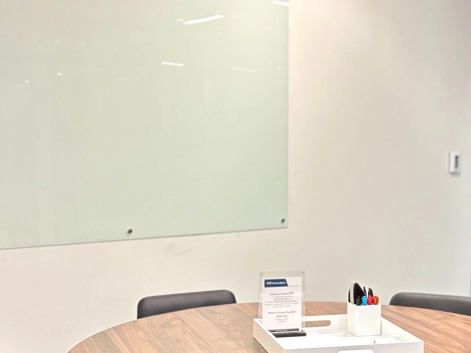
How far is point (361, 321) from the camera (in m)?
2.492
